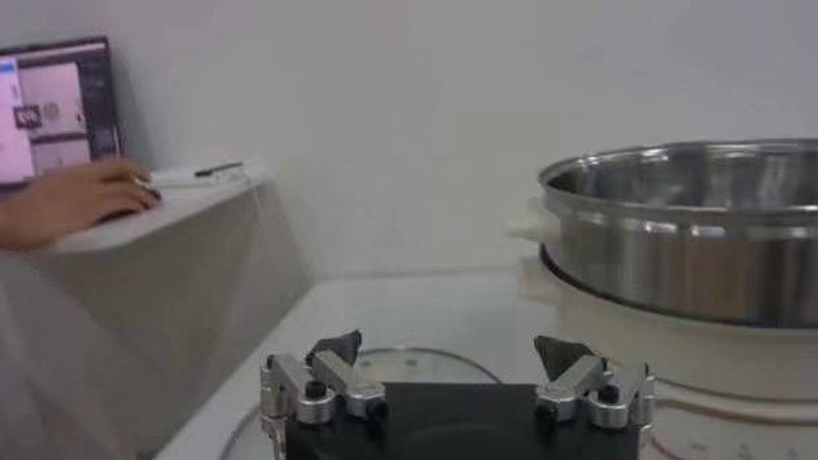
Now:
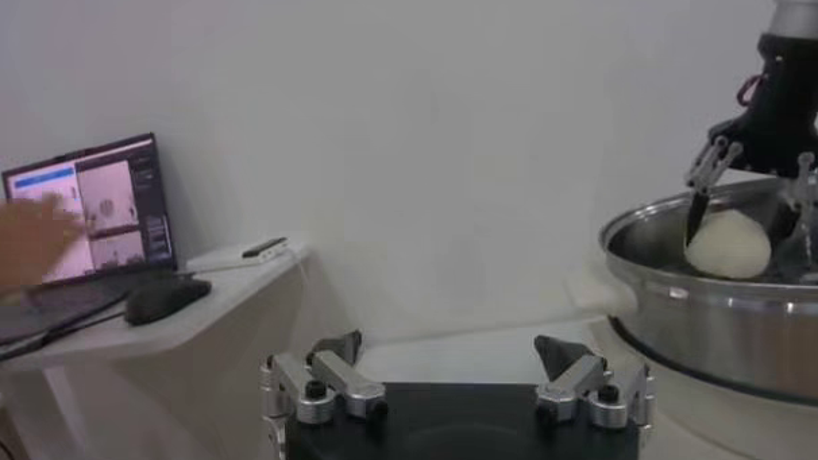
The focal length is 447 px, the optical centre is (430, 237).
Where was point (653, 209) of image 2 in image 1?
[595, 160]
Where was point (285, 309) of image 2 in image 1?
[237, 237]
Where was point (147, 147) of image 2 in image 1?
[100, 52]
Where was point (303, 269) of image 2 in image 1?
[257, 196]
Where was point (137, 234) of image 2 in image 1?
[84, 142]
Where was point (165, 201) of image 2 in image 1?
[116, 111]
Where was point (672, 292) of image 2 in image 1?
[595, 218]
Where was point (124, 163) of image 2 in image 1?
[73, 66]
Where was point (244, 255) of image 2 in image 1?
[197, 174]
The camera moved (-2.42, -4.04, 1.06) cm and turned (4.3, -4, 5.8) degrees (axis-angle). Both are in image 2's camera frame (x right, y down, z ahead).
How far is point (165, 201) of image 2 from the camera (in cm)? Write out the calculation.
Match in image 1: (116, 111)
Lens distortion: small
Without the rotation = (116, 111) rotated by (-4.3, 4, -5.8) degrees = (156, 180)
Disparity in y = 180 - 201 = -21 px
Pixels from centre = 180 - 237 = -57 px
Depth = (focal length * move down - pixels from centre * move ahead) / disparity = (447 * (-4.04) - (-57) * 1.06) / (-21) = (-1805.88 - (-60.42)) / (-21) = -1745.46 / (-21) = 83.1 cm
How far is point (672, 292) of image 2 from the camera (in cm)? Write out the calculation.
Match in image 1: (595, 218)
Lens distortion: small
Without the rotation = (595, 218) rotated by (-4.3, 4, -5.8) degrees = (630, 233)
Disparity in y = 233 - 292 = -59 px
Pixels from centre = 233 - 237 = -4 px
Depth = (focal length * move down - pixels from centre * move ahead) / disparity = (447 * (-4.04) - (-4) * 1.06) / (-59) = (-1805.88 - (-4.24)) / (-59) = -1801.64 / (-59) = 30.5 cm
